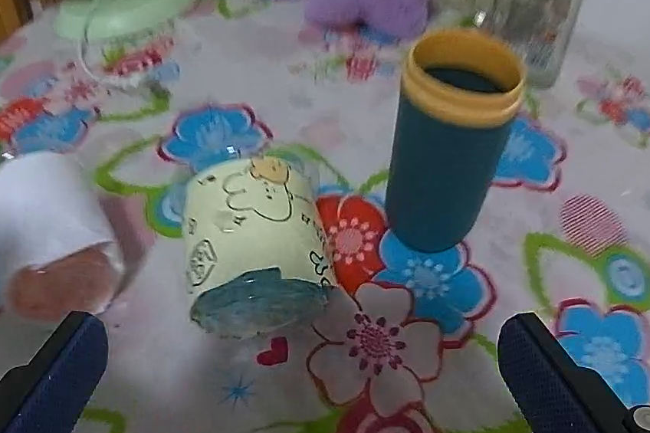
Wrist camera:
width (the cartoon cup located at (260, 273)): 2.4 inches.
